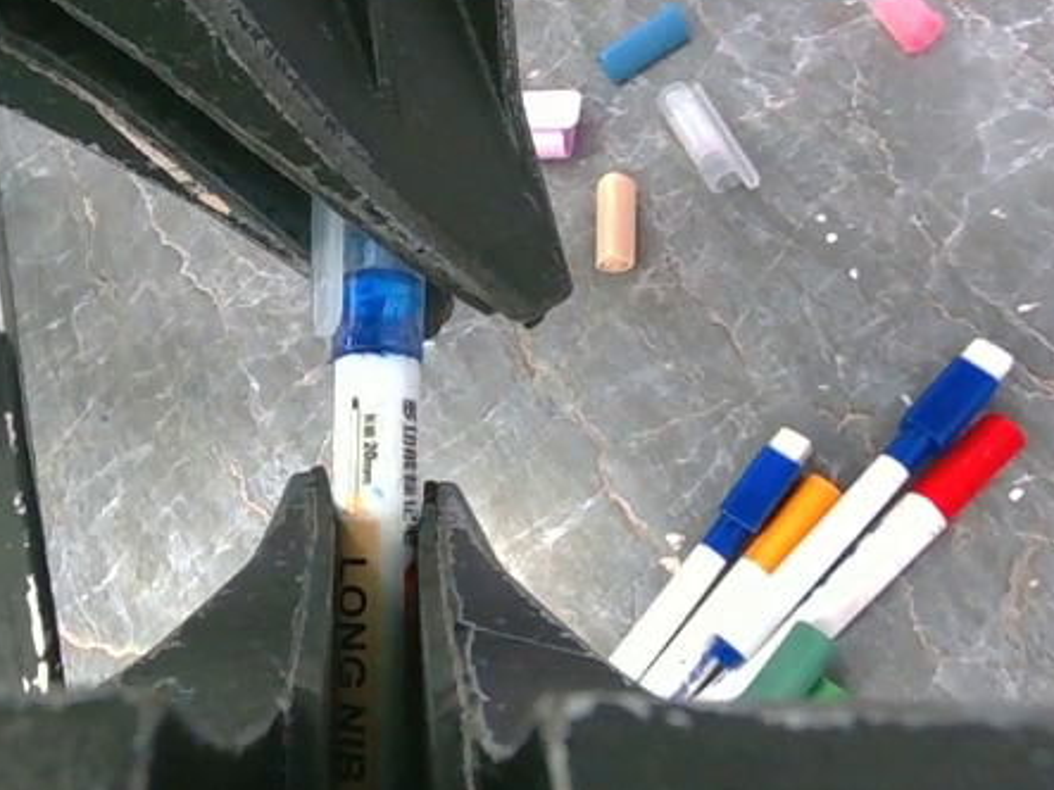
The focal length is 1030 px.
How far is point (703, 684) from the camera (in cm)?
27.7
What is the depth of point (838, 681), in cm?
27.2
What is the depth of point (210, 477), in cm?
36.2
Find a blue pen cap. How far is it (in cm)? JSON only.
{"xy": [957, 396], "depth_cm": 27.1}
